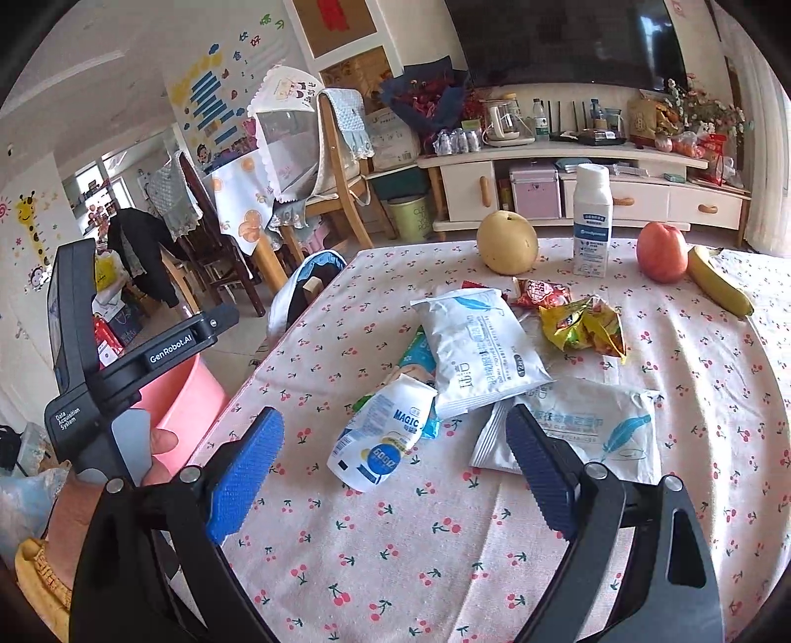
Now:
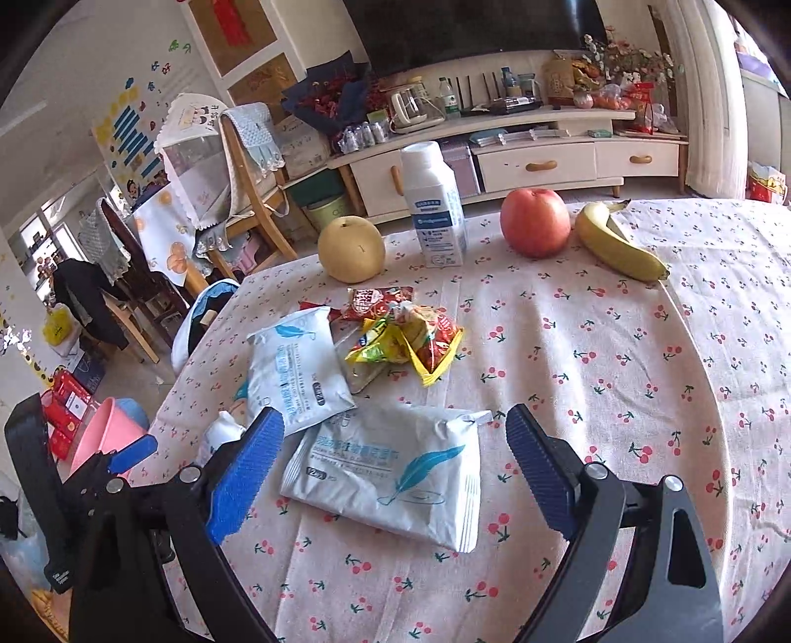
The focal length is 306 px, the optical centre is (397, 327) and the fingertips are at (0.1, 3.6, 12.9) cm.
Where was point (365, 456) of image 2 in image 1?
[570, 424]
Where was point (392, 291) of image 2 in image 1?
[559, 287]
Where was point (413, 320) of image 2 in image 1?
[607, 311]
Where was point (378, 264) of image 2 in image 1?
[532, 262]
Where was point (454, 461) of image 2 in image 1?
[648, 425]
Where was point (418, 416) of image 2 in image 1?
[616, 390]
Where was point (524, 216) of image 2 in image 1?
[660, 246]
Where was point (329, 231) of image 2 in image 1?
[496, 221]
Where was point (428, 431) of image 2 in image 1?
[627, 401]
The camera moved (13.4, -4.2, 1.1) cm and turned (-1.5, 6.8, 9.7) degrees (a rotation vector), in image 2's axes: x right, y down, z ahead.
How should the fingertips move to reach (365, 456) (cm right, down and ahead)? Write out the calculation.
Same point in image 1: (570, 424)
Lens distortion: too large to triangulate
Estimated depth ≈ 19.3 cm
Right of the camera ≈ -2.2 cm
Down from the camera ≈ 8.7 cm
From the fingertips = (right, down, depth) - fingertips = (-2.2, 8.7, 19.3) - (0.1, 3.6, 12.9) = (-2.3, 5.1, 6.4) cm
If I closed now, would that point be between the fingertips? no
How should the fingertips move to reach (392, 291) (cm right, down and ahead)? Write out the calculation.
Same point in image 1: (559, 287)
Lens distortion: too large to triangulate
Estimated depth ≈ 30.1 cm
Right of the camera = (x - centre x) * depth / focal length = (392 - 397) * 30.1 / 306 = -0.5 cm
Down from the camera = (y - centre y) * depth / focal length = (291 - 327) * 30.1 / 306 = -3.5 cm
From the fingertips = (right, down, depth) - fingertips = (-0.5, -3.5, 30.1) - (0.1, 3.6, 12.9) = (-0.6, -7.1, 17.2) cm
If I closed now, would that point be between the fingertips? no
